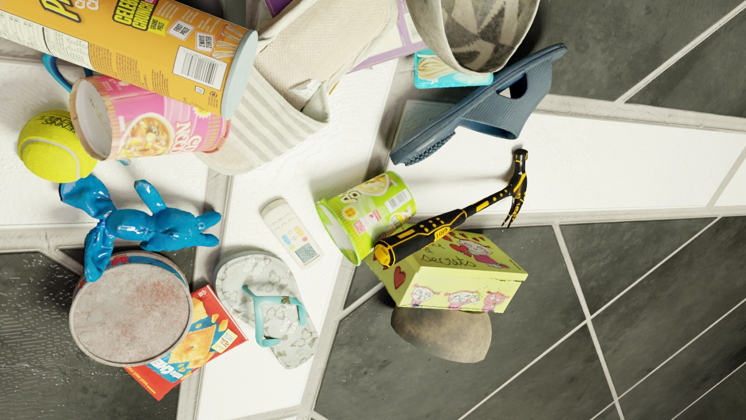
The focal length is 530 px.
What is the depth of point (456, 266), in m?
0.77
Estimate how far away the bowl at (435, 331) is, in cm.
85.6
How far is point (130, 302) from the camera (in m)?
0.61
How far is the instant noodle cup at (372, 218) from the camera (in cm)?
70.5
